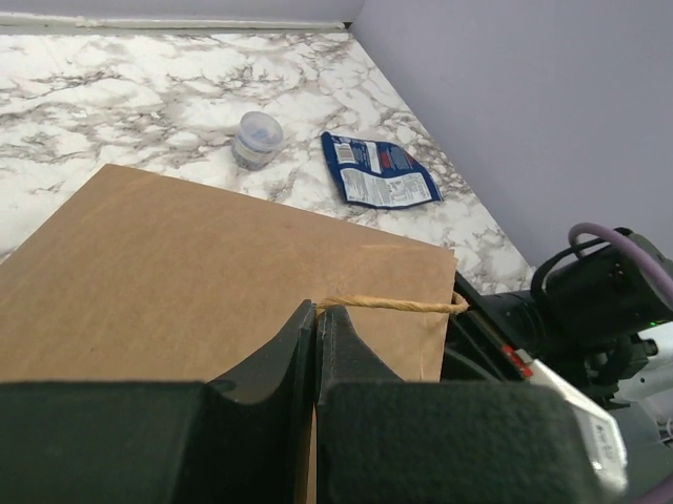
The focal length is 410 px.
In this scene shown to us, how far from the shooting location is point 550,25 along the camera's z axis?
26.25 inches

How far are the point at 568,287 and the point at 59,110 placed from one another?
1.805 ft

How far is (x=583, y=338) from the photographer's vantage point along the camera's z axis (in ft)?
0.887

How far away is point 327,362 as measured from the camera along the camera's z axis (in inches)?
3.45

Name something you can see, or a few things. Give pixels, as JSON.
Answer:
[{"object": "small clear plastic cup", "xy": [257, 137]}]

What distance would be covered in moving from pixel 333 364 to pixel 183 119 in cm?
55.4

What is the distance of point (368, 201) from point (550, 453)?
2.068 feet

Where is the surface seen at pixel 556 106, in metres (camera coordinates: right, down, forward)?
(0.372, -0.260, 0.702)

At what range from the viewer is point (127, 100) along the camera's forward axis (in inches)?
20.65

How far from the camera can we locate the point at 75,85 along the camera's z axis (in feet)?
1.630

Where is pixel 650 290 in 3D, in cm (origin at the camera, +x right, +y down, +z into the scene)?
(17.6, 1.9, 23.2)

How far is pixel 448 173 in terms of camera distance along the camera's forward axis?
80.9 cm

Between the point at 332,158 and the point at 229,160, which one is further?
the point at 332,158

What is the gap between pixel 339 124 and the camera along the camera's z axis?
2.339 ft

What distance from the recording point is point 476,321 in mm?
239

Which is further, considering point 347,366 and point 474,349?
point 474,349

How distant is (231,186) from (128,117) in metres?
0.151
